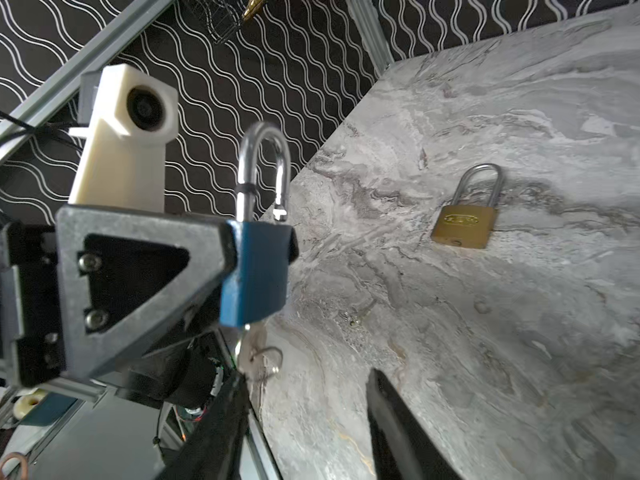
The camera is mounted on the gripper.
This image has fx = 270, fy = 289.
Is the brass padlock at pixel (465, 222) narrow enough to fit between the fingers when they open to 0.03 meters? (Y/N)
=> N
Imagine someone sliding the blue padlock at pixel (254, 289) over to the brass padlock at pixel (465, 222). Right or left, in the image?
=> right
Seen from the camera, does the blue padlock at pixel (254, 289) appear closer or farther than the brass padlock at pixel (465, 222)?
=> closer
